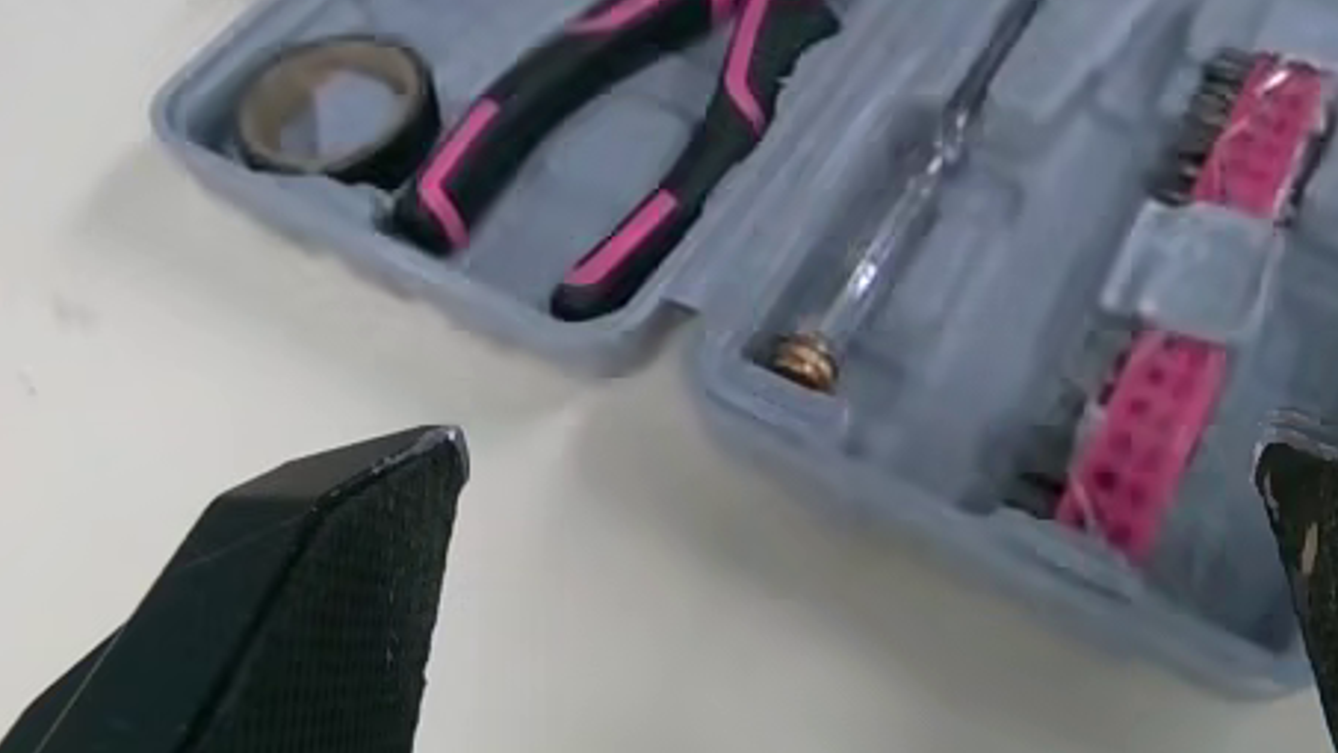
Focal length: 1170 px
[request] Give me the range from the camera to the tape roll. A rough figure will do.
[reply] Approx. 25 cm
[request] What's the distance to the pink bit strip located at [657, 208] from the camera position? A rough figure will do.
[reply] Approx. 23 cm
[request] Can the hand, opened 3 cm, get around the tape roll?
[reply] No
